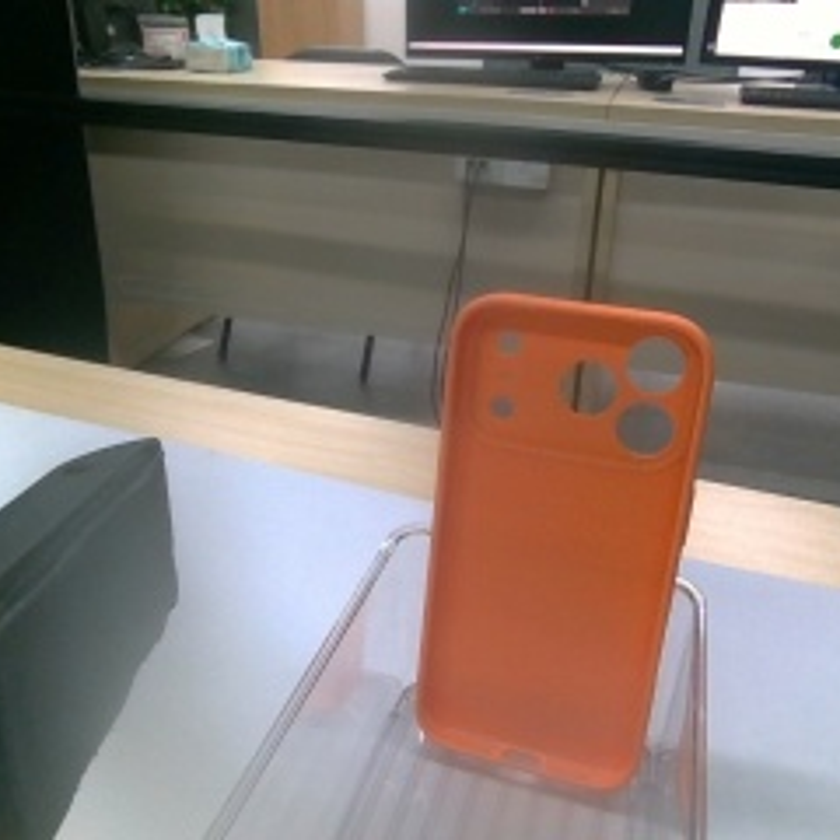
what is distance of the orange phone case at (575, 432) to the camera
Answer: Looks like 22.6 centimetres.
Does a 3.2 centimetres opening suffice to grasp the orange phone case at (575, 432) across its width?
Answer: nope
